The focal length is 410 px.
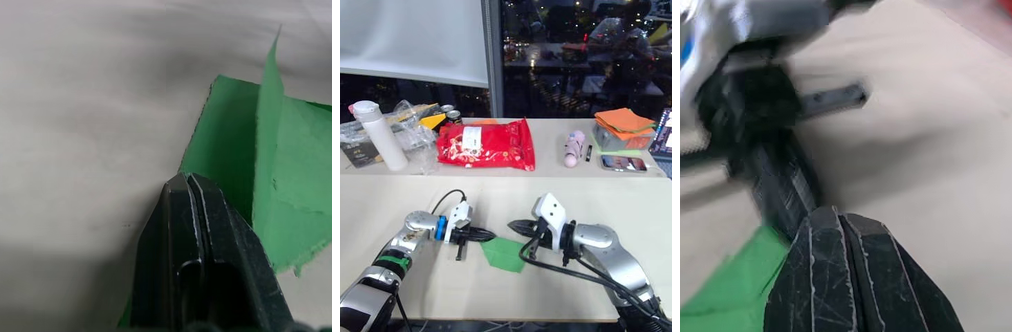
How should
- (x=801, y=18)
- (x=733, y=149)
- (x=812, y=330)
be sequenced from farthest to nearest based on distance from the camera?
(x=733, y=149) > (x=801, y=18) > (x=812, y=330)

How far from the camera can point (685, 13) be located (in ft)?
0.637

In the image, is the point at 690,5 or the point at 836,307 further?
the point at 690,5

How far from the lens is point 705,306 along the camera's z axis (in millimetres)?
157

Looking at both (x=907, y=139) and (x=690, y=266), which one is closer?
(x=690, y=266)

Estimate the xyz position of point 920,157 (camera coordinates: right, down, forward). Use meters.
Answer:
(0.039, -0.004, 0.221)

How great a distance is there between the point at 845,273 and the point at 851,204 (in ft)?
0.430

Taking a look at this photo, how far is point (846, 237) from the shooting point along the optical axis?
0.079 metres

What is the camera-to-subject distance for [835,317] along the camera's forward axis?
61 mm

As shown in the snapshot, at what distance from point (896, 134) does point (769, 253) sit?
0.101 m

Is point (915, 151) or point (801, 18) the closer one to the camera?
point (801, 18)

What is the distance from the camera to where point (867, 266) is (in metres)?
0.071

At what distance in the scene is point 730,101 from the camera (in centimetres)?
17.4

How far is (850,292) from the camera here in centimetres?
6.5

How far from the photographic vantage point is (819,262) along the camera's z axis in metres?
0.070

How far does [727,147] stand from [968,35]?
216 mm

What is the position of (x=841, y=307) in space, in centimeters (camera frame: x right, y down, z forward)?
(-0.1, 2.2, 6.2)

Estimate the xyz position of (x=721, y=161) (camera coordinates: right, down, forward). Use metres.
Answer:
(-0.061, -0.002, 0.197)

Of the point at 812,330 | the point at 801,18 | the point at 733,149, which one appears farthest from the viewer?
the point at 733,149

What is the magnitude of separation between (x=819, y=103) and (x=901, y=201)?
61 millimetres

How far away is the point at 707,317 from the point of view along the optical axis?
15.3 centimetres
